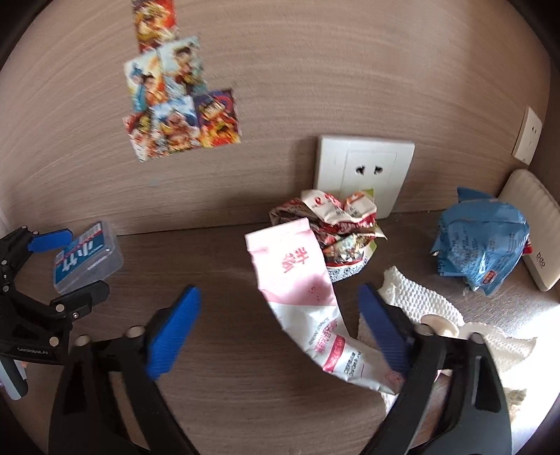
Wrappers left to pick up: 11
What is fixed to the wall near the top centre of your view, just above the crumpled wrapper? A white power outlet
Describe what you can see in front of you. A dark wood-look surface meets a wood-grain panel, with colourful stickers and a white outlet on the panel. Several crumpled wrappers and some white, textured material lie on the surface, along with a small packet with a blue label on the left. Black gripper parts with blue sections show at the left and bottom edges.
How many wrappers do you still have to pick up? 11 wrappers
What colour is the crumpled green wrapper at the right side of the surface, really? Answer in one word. Blue
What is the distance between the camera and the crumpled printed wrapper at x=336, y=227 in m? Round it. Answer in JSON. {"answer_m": 0.13}
